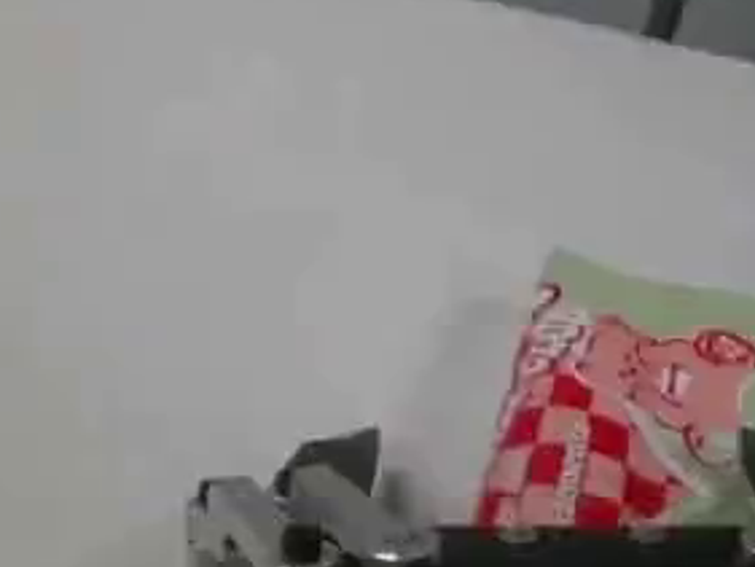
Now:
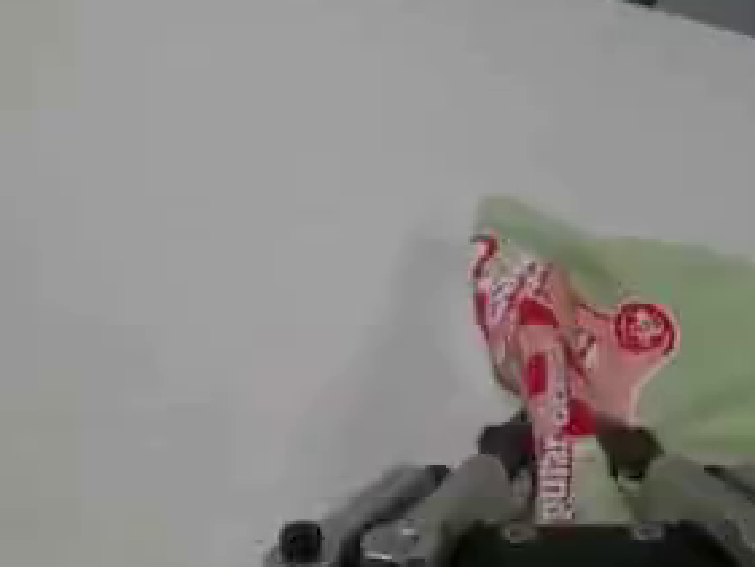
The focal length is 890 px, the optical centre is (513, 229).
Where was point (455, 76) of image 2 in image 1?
[489, 126]
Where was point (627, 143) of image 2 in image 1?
[660, 188]
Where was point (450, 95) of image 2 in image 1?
[485, 146]
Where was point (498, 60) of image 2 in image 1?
[530, 107]
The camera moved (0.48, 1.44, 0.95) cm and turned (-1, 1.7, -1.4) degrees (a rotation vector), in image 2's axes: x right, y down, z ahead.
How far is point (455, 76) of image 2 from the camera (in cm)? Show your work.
In image 1: (489, 126)
Lens distortion: small
Corrected for the turn = (489, 126) rotated by (1, -1.7, 1.4) degrees = (465, 109)
Shift in y = 109 - 76 = 33 px
Pixels from centre = 109 - 229 = -120 px
Depth = (focal length * move down - pixels from centre * move ahead) / shift = (890 * 1.44 - (-120) * 0.95) / 33 = (1281.6 - (-114)) / 33 = 1395.6 / 33 = 42.3 cm
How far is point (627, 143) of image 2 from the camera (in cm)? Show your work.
In image 1: (660, 188)
Lens distortion: small
Corrected for the turn = (660, 188) rotated by (1, -1.7, 1.4) degrees = (634, 176)
Shift in y = 176 - 143 = 33 px
Pixels from centre = 176 - 229 = -53 px
Depth = (focal length * move down - pixels from centre * move ahead) / shift = (890 * 1.44 - (-53) * 0.95) / 33 = (1281.6 - (-50.35)) / 33 = 1331.95 / 33 = 40.4 cm
